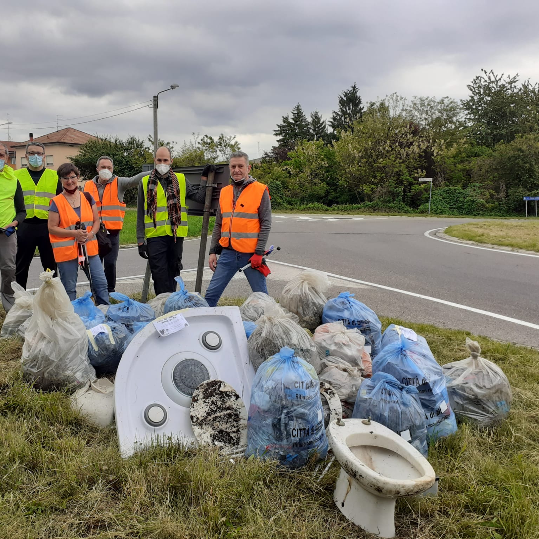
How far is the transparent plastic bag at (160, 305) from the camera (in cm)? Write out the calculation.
Endpoints: (150, 306), (172, 292)
True span ≈ 24.2 cm
Apparent span = √((172 − 150)² + (306 − 292)²) = 26 px
Focal length ≈ 490 px
Distance from the camera = focal length × true span ÷ apparent span = 490 × 24.2 ÷ 26 = 456.1 cm
